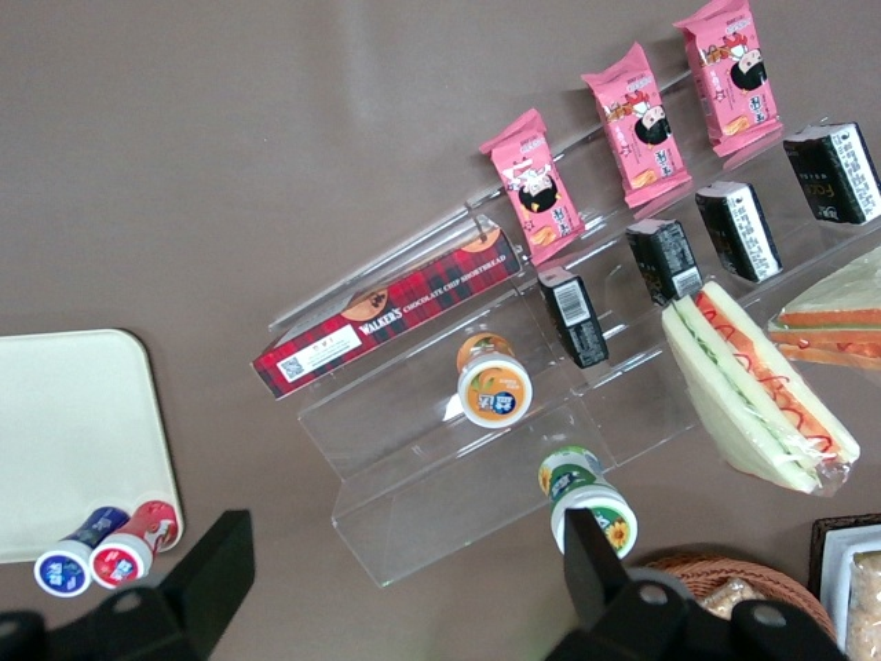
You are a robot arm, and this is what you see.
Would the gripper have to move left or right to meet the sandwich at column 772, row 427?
Right
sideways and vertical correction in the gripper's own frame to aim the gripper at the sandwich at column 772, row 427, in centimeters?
Right: 21.8 centimeters / down: 3.2 centimeters
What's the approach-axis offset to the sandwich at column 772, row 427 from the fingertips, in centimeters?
Approx. 18.1 centimeters
